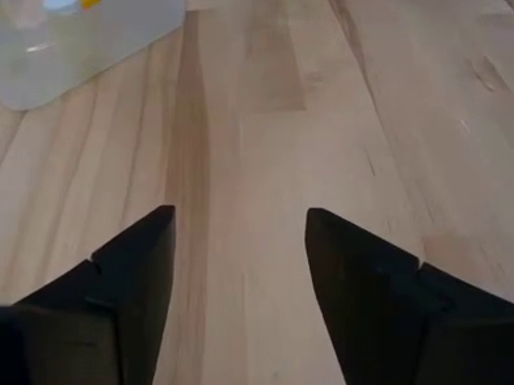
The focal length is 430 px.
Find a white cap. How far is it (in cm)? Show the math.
Location: (63, 3)
Opposite edges: (42, 2), (80, 2)
Span in the image = 80 − 42 = 38 px
Physical span ≈ 2.7 cm
Distance from the camera = focal length × physical span ÷ span in the image = 430 × 2.7 ÷ 38 = 30.6 cm
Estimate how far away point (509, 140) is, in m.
0.256
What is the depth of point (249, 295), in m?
0.208
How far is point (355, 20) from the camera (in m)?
0.363
